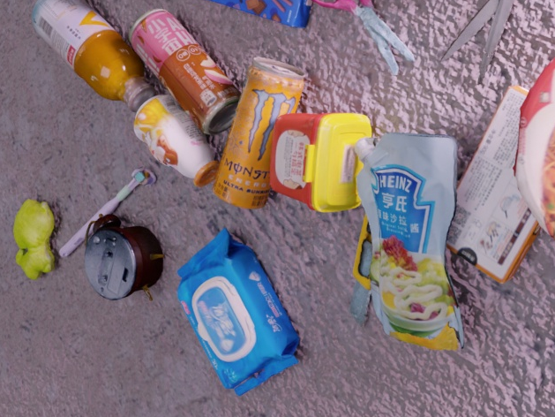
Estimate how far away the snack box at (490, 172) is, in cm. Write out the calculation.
Edges: (527, 89), (446, 246)
True size parallel to the image plane ≈ 14.9 cm
Size in pixels = √((527 − 446)² + (246 − 89)²) = 177 px
Focal length ≈ 810 px
Distance from the camera = focal length × true size / size in pixels = 810 × 14.9 / 177 = 68.2 cm
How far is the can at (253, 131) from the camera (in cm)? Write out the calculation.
Edges: (281, 62), (235, 206)
True size parallel to the image plane ≈ 15.2 cm
Size in pixels = √((281 − 235)² + (206 − 62)²) = 151 px
Distance from the camera = focal length × true size / size in pixels = 810 × 15.2 / 151 = 81.5 cm
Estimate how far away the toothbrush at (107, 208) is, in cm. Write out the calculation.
Edges: (58, 252), (151, 172)
True size parallel to the image plane ≈ 14.8 cm
Size in pixels = √((151 − 58)² + (252 − 172)²) = 123 px
Distance from the camera = focal length × true size / size in pixels = 810 × 14.8 / 123 = 97.5 cm
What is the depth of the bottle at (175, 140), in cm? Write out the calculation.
Edges: (144, 102), (210, 182)
True size parallel to the image plane ≈ 11.2 cm
Size in pixels = √((210 − 144)² + (182 − 102)²) = 104 px
Distance from the camera = focal length × true size / size in pixels = 810 × 11.2 / 104 = 87.2 cm
